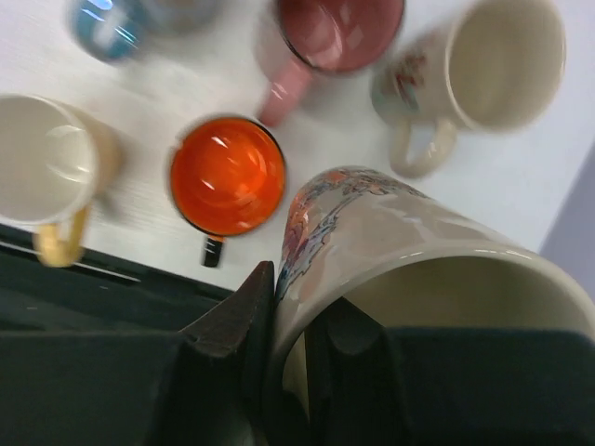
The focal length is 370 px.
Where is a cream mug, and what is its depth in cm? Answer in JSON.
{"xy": [59, 153], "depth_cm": 31.2}
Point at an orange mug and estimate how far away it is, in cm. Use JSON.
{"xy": [228, 164], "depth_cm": 34.0}
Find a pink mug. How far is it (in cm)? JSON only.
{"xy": [310, 39], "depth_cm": 32.9}
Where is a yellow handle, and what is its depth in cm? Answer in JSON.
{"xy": [57, 253], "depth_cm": 24.5}
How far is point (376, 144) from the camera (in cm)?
37.3
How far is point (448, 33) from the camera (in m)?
0.230
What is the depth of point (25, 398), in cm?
3.0
